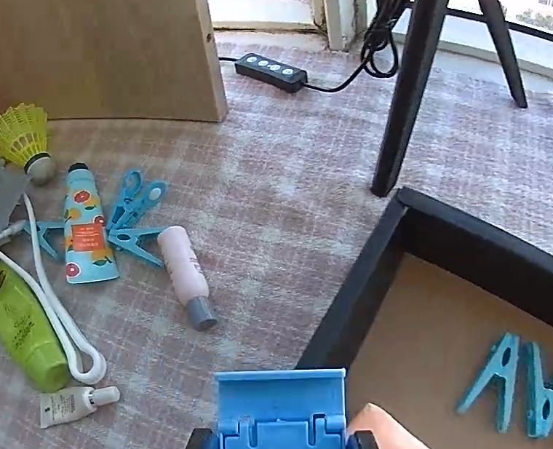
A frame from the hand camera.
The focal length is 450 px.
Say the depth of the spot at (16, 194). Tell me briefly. In camera coordinates, the spot at (16, 194) has a depth of 32.5 cm.
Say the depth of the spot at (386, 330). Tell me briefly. In camera coordinates, the spot at (386, 330) has a depth of 24.6 cm.
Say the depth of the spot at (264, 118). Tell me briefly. In camera coordinates, the spot at (264, 118) has a depth of 35.2 cm.
